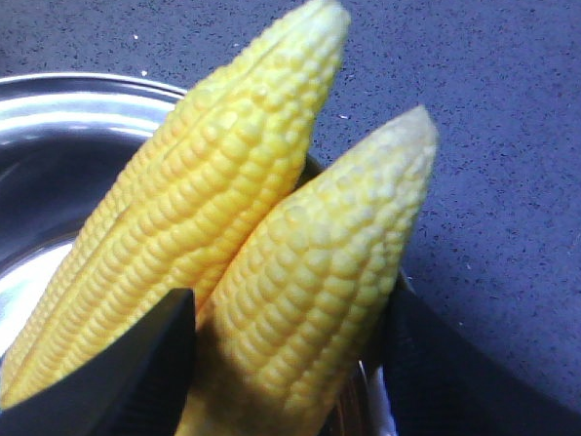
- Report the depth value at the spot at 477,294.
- 0.268m
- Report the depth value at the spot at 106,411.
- 0.068m
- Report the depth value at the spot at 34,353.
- 0.152m
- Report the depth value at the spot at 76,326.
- 0.141m
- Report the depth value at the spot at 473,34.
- 0.350m
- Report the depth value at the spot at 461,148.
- 0.308m
